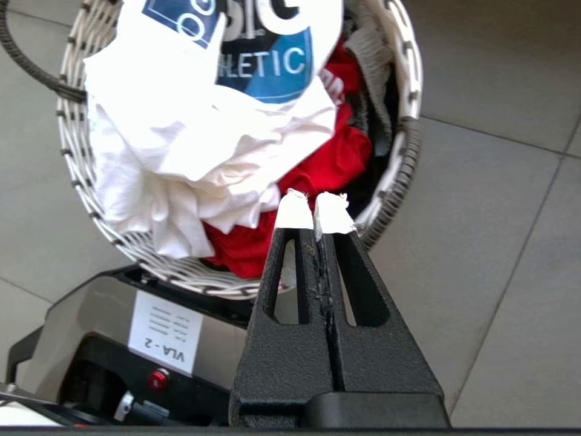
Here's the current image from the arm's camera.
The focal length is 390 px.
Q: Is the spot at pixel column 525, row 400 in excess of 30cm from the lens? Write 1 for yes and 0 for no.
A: 1
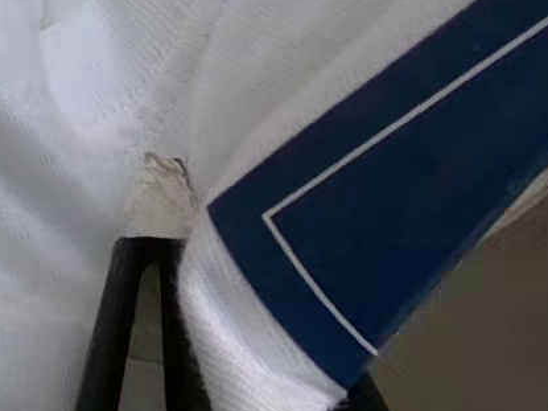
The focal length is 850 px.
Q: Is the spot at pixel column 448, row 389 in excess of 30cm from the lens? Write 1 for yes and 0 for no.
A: 1
